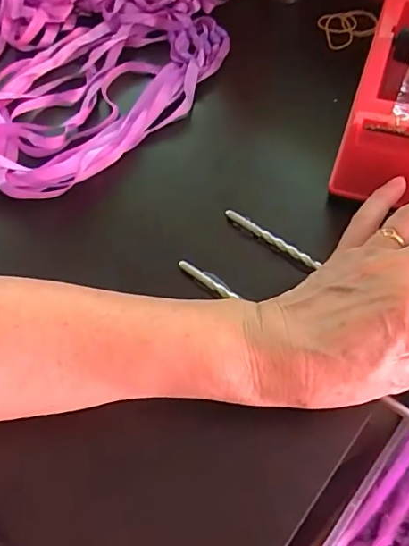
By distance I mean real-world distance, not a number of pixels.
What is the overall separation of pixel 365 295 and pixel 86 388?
0.147m

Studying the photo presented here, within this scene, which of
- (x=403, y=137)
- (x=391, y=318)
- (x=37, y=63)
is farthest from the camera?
(x=37, y=63)

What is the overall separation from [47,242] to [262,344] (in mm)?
227

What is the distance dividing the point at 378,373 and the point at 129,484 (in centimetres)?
18.8

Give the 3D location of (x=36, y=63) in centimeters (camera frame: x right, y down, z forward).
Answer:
(-14.9, -18.5, 44.8)

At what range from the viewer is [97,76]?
0.438m

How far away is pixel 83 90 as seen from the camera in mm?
431

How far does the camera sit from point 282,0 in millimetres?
482

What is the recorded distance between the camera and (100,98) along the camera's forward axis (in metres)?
0.432

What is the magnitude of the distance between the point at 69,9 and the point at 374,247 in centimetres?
38.3

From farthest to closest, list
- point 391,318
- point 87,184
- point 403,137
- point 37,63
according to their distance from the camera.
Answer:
point 37,63 → point 87,184 → point 403,137 → point 391,318

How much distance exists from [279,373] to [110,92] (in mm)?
308

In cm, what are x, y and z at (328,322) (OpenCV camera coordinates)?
(6.0, 2.4, 24.0)

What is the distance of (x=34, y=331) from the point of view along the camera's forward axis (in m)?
0.251

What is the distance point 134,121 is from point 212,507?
0.947 feet

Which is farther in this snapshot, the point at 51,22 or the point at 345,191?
the point at 51,22

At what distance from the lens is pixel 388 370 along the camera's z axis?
9.40 inches

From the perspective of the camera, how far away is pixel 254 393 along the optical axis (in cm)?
24.7

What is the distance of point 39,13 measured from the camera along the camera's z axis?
47.2 cm

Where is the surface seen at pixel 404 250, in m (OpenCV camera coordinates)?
(0.103, -0.011, 0.253)

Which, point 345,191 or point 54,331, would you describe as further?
point 345,191

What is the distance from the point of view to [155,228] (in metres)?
0.410
